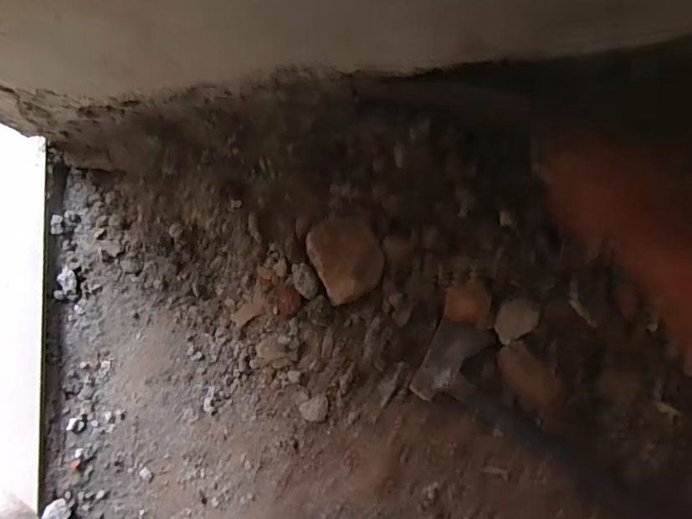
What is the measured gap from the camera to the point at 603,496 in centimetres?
47.1

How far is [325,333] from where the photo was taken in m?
0.510

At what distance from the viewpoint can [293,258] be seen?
1.685 ft

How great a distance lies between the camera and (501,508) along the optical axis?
47.7cm

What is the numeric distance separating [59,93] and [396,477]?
1.553ft

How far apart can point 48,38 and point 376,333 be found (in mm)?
360

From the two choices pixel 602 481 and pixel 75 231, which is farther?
pixel 75 231

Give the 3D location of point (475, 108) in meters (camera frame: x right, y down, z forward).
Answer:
(0.138, -0.160, 0.516)

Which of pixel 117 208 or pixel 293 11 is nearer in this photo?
pixel 293 11

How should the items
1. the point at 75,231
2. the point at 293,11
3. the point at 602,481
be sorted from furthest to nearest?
1. the point at 75,231
2. the point at 602,481
3. the point at 293,11

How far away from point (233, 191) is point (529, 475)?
1.374ft

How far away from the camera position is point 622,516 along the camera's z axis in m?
0.464

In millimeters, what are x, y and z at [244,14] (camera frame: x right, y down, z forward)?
(-70, -168, 334)

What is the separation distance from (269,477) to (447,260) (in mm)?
280

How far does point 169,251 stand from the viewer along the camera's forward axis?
531mm

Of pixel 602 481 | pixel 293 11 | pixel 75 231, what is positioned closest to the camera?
pixel 293 11

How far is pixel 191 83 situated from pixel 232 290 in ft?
0.710

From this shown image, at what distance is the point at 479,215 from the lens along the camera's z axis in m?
0.511

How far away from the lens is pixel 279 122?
1.697 feet

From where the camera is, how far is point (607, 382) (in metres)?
0.480

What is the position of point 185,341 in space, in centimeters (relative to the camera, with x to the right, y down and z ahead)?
(-17.3, 8.9, 52.4)

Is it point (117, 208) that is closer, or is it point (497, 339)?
point (497, 339)

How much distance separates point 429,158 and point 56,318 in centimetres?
43.2
